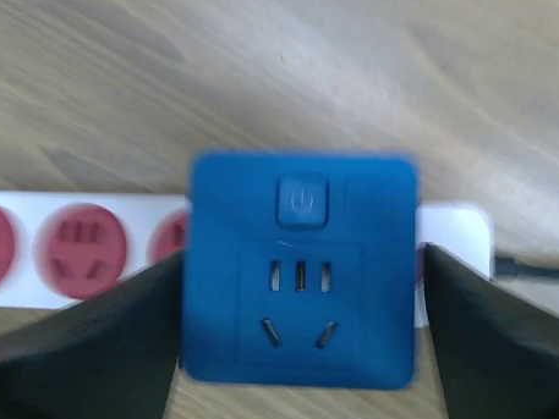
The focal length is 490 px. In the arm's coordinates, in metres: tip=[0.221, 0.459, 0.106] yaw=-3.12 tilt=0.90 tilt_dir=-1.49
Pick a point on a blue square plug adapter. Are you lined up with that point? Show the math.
Blue square plug adapter: at (299, 277)
Going straight down, the gripper lands at: (307, 259)
Error right in the picture ≈ 0.001 m
Error up in the picture ≈ -0.001 m
Picture right, in the arm's axes = (cos(yaw), sin(yaw)) = (cos(-3.12), sin(-3.12)) = (-1.000, -0.022)
Picture up, in the arm's axes = (-sin(yaw), cos(yaw)) = (0.022, -1.000)
Move = error right * picture right + error up * picture up = 0.001 * (-1.000, -0.022) + (-0.001) * (0.022, -1.000) = (-0.001, 0.001) m
Target = tip + move = (0.221, 0.459) + (-0.001, 0.001) = (0.220, 0.460) m
Distance to move = sqrt((-0.001)^2 + 0.001^2) = 0.001 m
Lined up (within 0.02 m)? 0.001 < 0.02, so yes
